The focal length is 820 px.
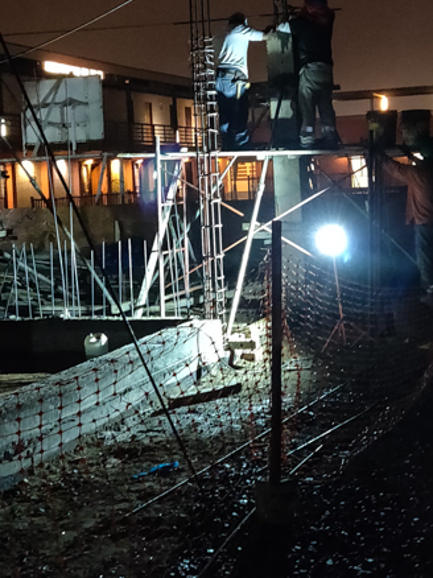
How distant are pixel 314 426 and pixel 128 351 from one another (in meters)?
2.51

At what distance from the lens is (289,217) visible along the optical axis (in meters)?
14.2

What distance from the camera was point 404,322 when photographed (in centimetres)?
1283

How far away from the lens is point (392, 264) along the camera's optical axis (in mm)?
15115

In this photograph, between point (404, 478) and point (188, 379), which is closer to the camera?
point (404, 478)

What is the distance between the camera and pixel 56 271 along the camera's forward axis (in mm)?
17501

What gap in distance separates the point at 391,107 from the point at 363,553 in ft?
123

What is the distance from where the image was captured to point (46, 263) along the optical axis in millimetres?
17992

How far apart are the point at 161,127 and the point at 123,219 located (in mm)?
18261

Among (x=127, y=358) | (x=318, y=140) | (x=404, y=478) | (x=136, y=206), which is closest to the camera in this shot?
(x=404, y=478)

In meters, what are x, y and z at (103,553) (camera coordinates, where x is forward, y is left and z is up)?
(6.22, 0.80, -1.88)

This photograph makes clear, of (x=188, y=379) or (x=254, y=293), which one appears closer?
(x=188, y=379)

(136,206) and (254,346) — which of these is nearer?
(254,346)

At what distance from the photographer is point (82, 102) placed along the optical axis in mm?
18508

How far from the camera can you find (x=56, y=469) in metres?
8.01

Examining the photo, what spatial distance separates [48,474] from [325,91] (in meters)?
6.54

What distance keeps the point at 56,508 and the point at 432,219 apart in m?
8.53

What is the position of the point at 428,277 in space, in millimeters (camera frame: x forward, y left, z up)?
(13922, -3614, 200)

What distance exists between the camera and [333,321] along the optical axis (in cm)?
1317

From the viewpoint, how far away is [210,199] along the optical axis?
11.9 metres

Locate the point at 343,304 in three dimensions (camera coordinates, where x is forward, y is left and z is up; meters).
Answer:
(13.69, -2.12, -0.24)

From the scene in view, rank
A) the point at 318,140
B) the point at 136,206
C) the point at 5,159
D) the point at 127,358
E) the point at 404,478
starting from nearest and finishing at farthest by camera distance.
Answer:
the point at 404,478 < the point at 127,358 < the point at 318,140 < the point at 5,159 < the point at 136,206

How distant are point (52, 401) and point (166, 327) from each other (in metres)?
3.15
